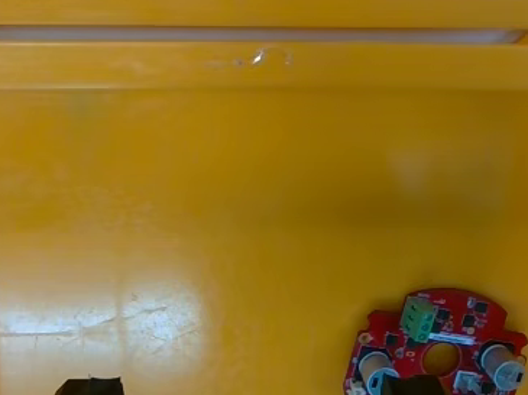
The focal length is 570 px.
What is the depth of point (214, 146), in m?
0.243
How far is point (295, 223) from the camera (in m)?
0.258
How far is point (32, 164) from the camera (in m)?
0.240
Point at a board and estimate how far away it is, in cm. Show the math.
Location: (436, 356)
Edges: (348, 364), (523, 362)
Size in the image = √((523 − 348)² + (364 − 362)²) = 175 px
Real size ≈ 8.6 cm
Distance = focal length × real size / size in the image = 570 × 8.6 / 175 = 28.0 cm
